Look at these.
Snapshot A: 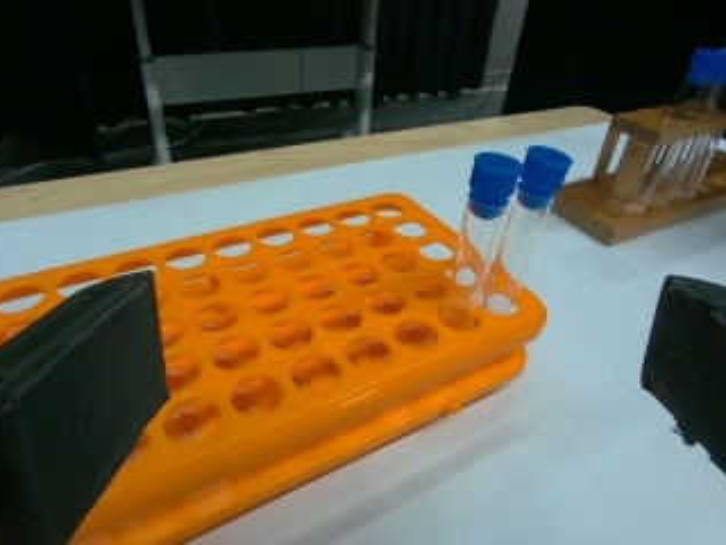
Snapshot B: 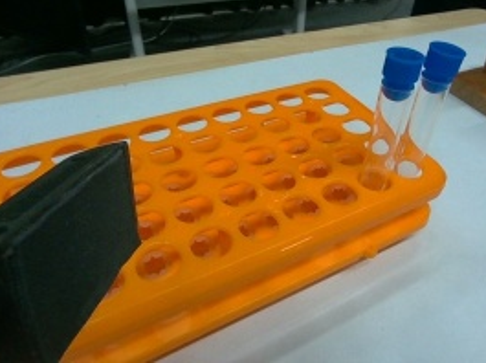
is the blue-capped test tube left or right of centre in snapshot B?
Right

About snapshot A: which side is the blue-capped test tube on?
Right

